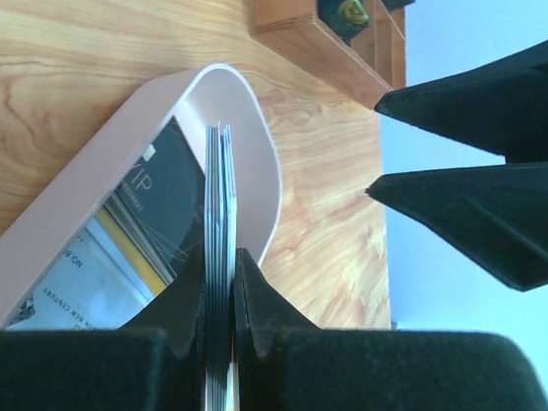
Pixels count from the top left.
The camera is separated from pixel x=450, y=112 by twenty-two centimetres.
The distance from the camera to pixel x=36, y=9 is sixteen centimetres.
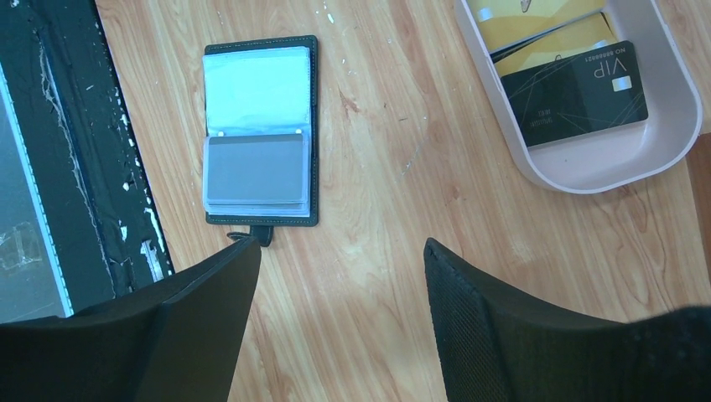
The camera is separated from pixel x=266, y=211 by thirty centimetres.
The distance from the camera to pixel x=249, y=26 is thirty-one centimetres.
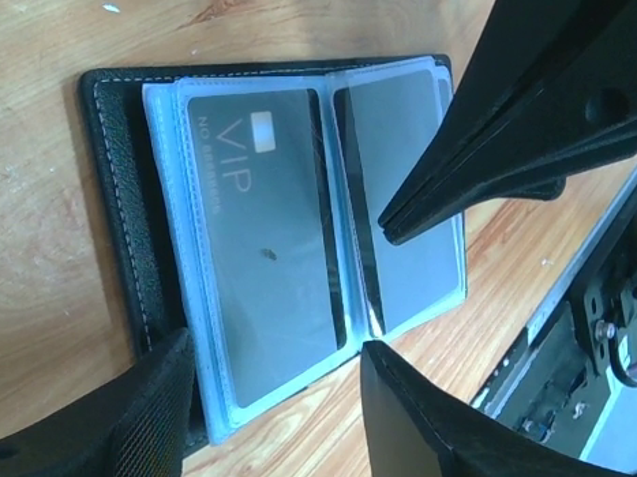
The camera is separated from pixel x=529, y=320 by thirty-two centimetres.
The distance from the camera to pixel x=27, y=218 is thirteen centimetres.
